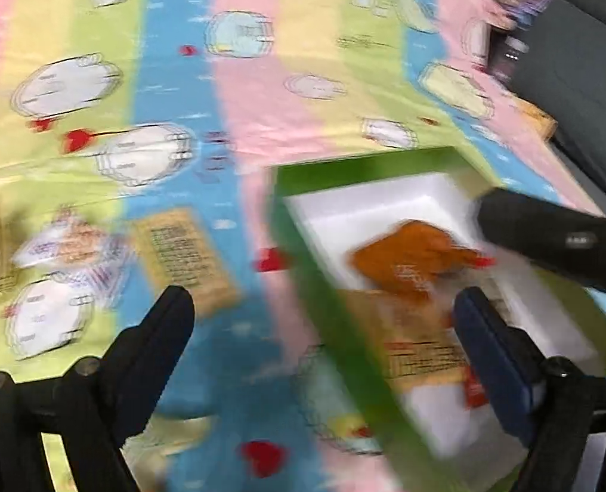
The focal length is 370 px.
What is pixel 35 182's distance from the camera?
11.48 inches

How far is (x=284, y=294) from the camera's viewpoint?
28.1 centimetres

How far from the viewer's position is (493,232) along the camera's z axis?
10.1cm

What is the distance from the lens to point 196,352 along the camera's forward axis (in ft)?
0.781

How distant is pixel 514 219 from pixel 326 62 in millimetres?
565

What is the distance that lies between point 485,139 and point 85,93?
60.8 cm

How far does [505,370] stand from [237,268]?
9.32 inches

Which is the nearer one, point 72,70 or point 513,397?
point 513,397

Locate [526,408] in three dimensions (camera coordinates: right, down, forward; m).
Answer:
(0.048, 0.039, 0.065)

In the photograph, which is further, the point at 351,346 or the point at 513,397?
the point at 351,346

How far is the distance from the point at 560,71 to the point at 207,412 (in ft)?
2.847

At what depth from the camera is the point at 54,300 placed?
23.3 cm

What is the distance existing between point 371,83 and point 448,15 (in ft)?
0.966

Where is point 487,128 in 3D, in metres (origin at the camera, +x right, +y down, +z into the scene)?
(0.330, -0.203, 0.570)

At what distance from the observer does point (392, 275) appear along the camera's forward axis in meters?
0.272

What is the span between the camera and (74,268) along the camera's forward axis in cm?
22.2

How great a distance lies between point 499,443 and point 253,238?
26.1cm

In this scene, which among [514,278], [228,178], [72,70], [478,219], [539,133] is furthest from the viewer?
[539,133]

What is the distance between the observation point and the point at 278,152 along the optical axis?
387 millimetres

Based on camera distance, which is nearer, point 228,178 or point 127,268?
point 127,268

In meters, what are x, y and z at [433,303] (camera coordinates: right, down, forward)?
(0.097, 0.045, 0.261)

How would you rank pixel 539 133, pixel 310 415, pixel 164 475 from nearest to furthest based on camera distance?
pixel 164 475, pixel 310 415, pixel 539 133

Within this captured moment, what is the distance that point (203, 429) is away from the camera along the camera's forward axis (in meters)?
0.187
